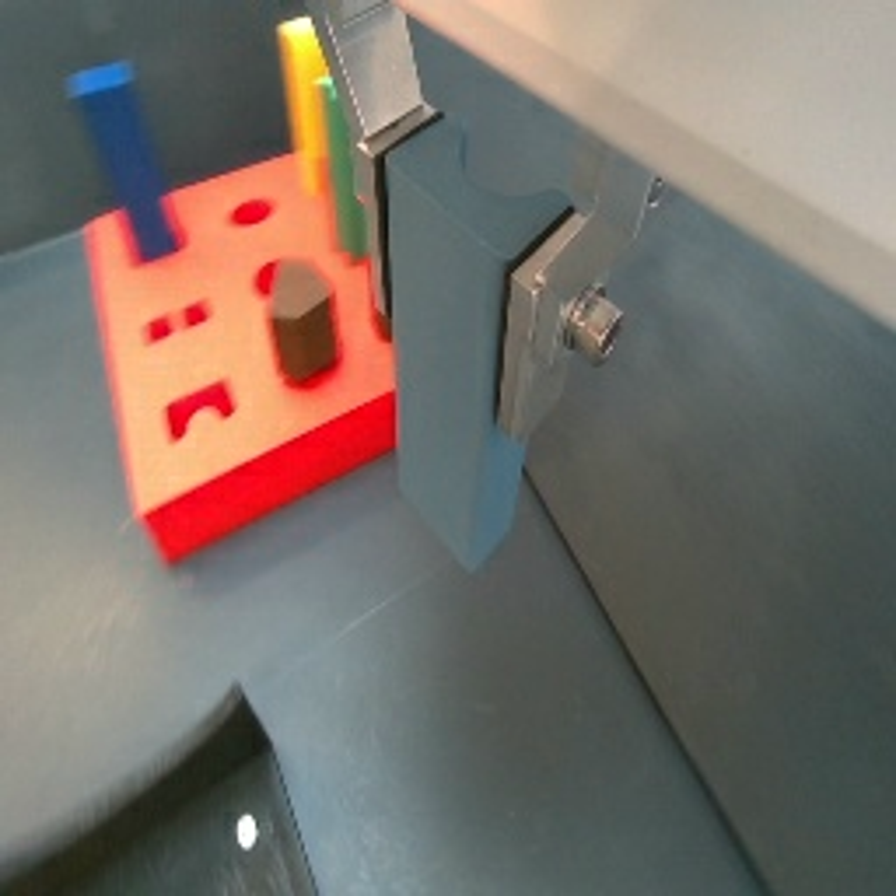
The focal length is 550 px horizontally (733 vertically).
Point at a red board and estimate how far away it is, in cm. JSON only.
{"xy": [211, 435], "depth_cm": 34.3}
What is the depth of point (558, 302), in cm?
11.2
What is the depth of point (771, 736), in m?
0.28
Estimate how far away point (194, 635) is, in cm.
33.8
